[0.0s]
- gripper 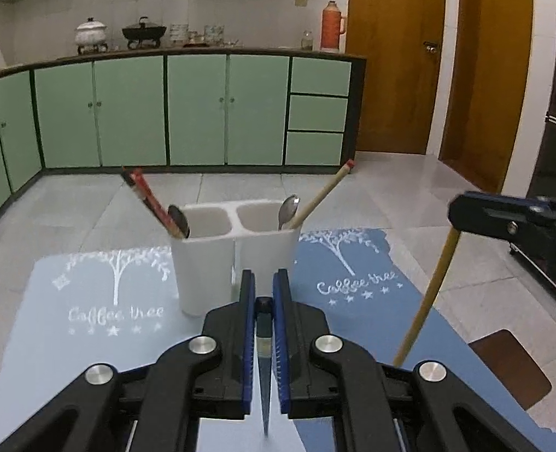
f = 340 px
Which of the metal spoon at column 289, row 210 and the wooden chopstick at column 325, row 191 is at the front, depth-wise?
The wooden chopstick.
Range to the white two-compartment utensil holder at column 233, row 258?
0.37m.
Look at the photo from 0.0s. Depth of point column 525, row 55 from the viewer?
1.60m.
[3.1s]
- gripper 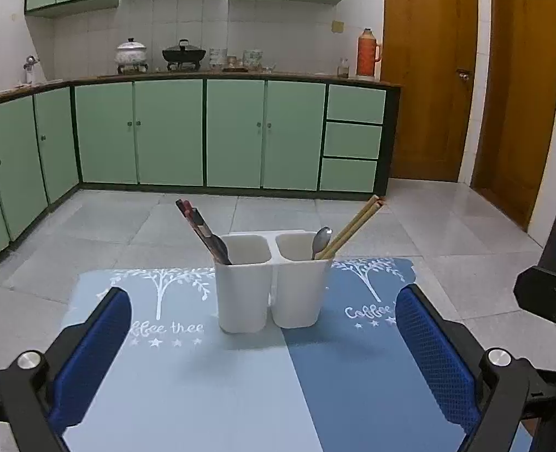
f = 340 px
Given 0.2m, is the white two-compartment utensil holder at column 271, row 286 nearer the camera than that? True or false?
False.
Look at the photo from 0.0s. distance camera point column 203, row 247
0.35m.
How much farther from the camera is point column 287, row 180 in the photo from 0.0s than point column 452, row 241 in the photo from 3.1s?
0.31m.
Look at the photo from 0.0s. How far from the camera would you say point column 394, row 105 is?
2.53m.
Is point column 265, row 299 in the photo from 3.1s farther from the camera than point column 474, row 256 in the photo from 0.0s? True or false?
False.
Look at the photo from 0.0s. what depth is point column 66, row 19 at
1.80m.
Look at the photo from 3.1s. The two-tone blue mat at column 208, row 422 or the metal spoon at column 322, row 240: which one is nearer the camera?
The two-tone blue mat.
